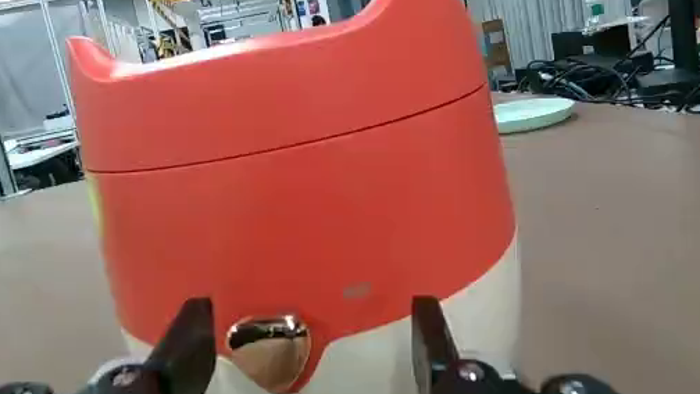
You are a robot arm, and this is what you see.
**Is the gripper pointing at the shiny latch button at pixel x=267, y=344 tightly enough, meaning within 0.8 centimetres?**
No.

